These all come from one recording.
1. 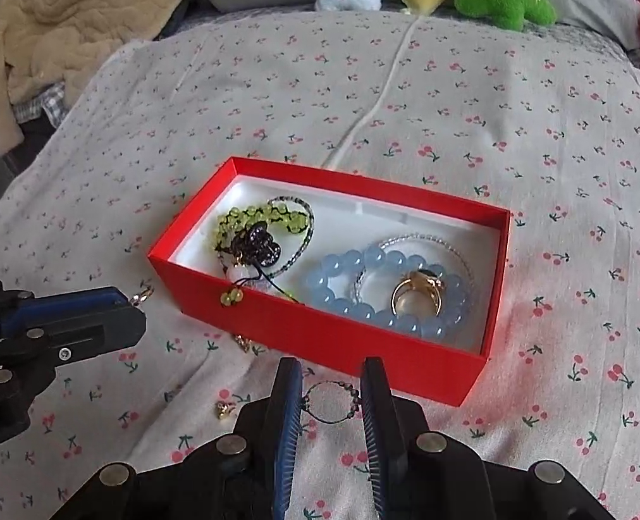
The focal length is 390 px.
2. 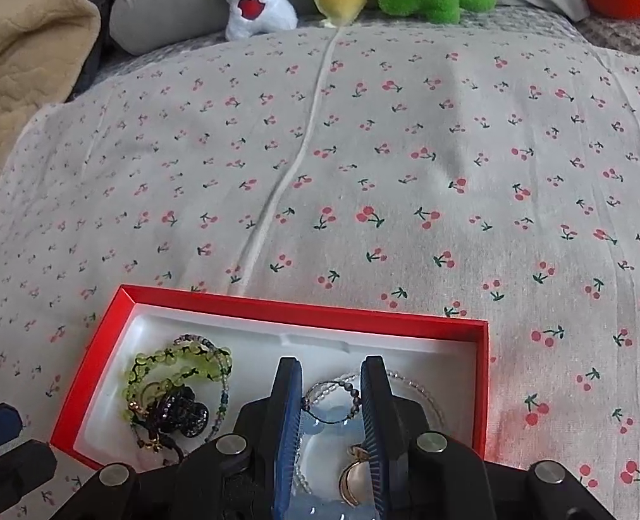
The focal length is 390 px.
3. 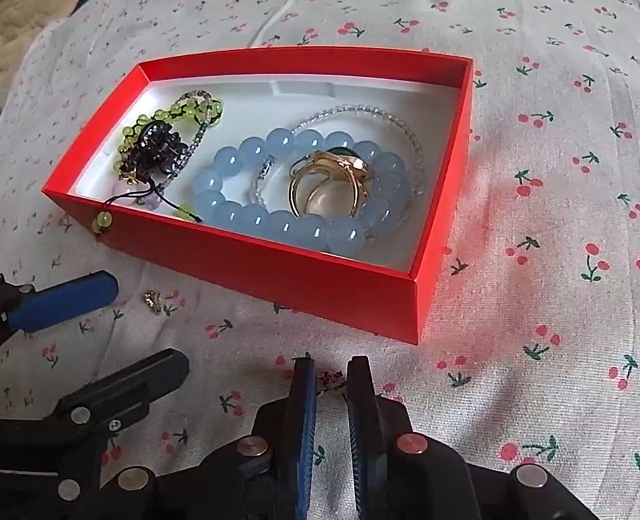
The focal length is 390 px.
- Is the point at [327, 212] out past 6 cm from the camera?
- yes
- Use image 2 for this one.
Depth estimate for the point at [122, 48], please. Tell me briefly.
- Around 71.9 cm.
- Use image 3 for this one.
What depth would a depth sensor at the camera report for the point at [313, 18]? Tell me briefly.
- Somewhere near 24.3 cm.
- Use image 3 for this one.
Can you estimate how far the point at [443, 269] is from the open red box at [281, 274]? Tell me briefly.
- It's about 6.4 cm.
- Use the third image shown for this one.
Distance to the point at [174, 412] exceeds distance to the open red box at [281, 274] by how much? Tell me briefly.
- My estimate is 2.6 cm.
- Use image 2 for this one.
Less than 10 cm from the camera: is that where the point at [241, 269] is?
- no
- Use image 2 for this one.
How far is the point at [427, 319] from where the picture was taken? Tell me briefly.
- 14.7 cm from the camera.
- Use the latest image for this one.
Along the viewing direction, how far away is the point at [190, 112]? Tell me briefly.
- 16.1 cm, roughly.
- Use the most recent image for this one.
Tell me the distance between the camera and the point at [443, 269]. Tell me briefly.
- The point at [443, 269] sits about 14.5 cm away.
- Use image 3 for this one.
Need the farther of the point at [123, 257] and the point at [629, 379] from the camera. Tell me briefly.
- Farther: the point at [123, 257]
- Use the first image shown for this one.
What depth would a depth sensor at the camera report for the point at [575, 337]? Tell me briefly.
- Roughly 18.7 cm from the viewpoint.
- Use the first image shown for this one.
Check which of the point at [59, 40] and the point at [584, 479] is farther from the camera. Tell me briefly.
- That would be the point at [59, 40].
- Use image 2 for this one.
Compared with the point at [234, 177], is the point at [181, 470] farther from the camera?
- no
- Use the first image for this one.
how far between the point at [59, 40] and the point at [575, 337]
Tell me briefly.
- About 125.2 cm apart.
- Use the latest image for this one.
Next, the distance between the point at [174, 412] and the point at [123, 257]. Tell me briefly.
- Roughly 9.2 cm in a straight line.
